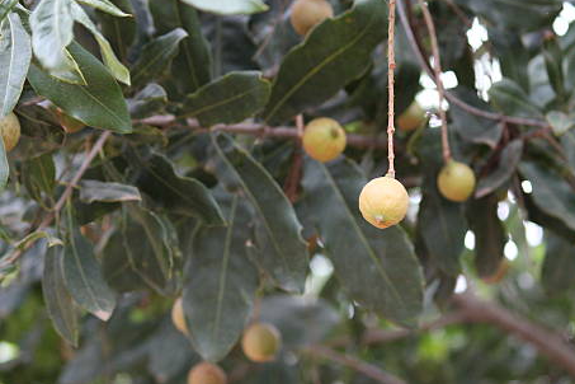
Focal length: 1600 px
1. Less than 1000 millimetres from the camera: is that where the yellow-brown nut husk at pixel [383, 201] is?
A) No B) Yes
B) Yes
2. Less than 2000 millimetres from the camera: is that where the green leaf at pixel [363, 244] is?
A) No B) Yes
B) Yes
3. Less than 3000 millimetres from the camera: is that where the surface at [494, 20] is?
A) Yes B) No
A) Yes
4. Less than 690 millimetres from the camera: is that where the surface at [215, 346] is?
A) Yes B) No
B) No
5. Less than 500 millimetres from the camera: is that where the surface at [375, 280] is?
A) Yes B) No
B) No
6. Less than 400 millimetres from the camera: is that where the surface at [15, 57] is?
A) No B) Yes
A) No
